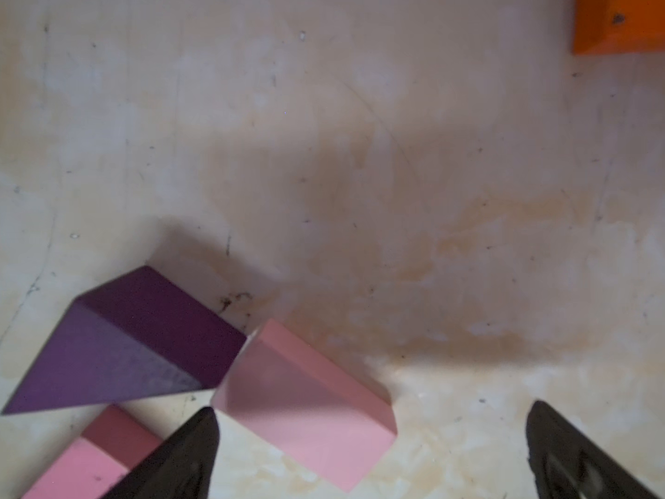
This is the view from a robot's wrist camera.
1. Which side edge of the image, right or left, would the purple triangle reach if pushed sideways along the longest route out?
Right.
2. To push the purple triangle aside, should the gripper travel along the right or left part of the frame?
Left.
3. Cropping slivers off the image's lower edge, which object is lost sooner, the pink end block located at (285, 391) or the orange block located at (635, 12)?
The pink end block.
